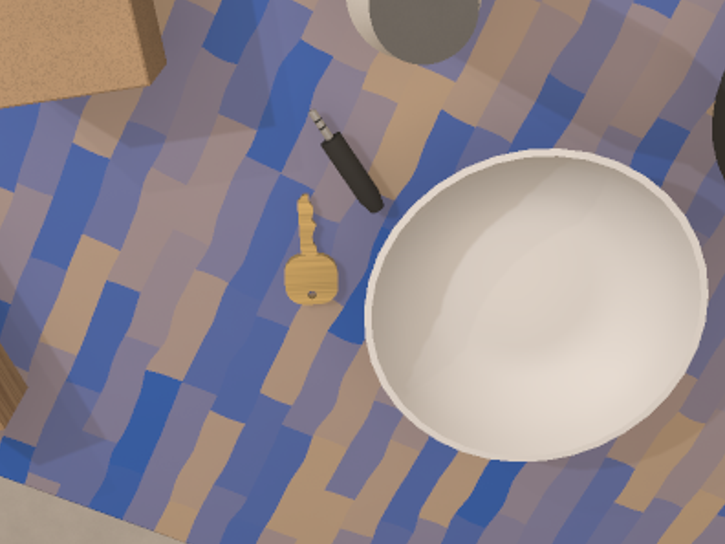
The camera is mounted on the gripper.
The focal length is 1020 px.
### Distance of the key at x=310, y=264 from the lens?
442 mm.

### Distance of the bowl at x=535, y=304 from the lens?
452 mm.

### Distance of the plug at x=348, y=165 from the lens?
419 mm.

